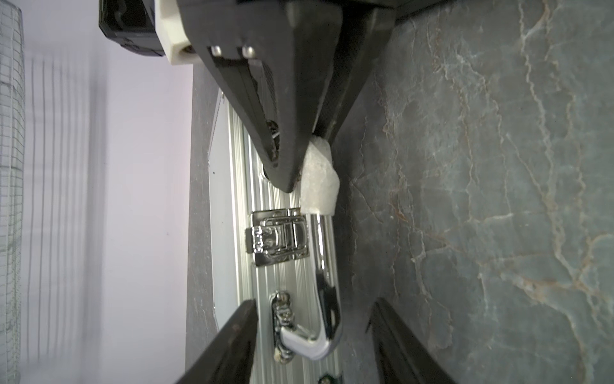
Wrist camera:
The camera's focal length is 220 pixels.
Question: In the gripper's own frame, where vertically is the chrome latch at pixel (276, 237) compared with the gripper's line of pointing?
Answer: Up: 1.7 cm

Question: How much lateral travel brings the tool tip in line with the chrome latch at pixel (276, 237)?
Answer: Left: 1.8 cm

Question: How far away does the chrome latch at pixel (276, 237) sit from the point where this was shot?
Answer: 11.2 cm

